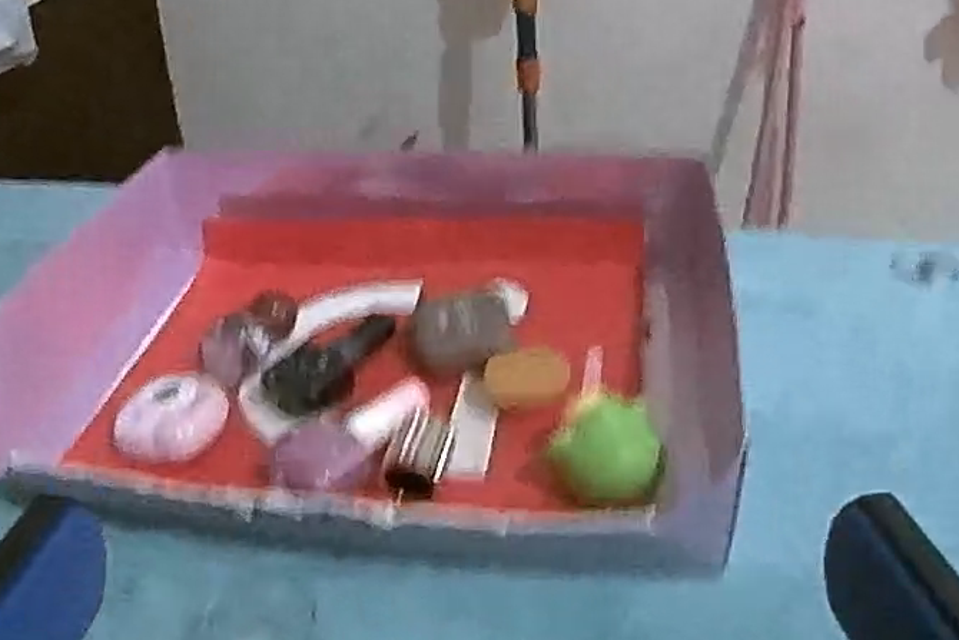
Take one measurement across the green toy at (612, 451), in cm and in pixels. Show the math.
Actual span ~ 4.1 cm
Opposite edges: (556, 476), (656, 433)
Apparent span = sqrt((656 - 556)**2 + (476 - 433)**2) = 109 px
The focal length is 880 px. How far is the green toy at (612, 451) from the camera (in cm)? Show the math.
Distance from the camera = focal length * actual span / apparent span = 880 * 4.1 / 109 = 33.1 cm
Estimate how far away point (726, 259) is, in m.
0.359
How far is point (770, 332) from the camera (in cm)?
42.3
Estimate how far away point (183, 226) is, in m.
0.508
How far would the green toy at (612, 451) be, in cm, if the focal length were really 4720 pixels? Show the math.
Distance from the camera = focal length * actual span / apparent span = 4720 * 4.1 / 109 = 177.5 cm
